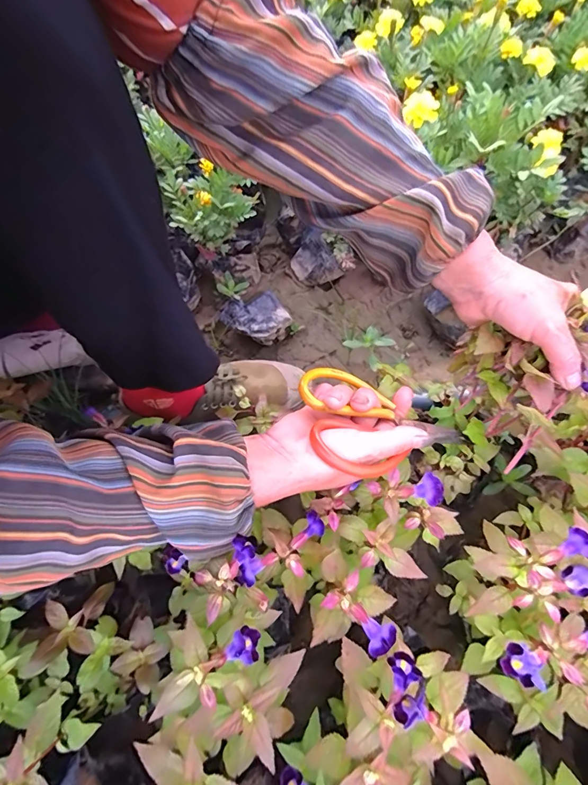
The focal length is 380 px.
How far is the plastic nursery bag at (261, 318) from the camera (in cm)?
54.4
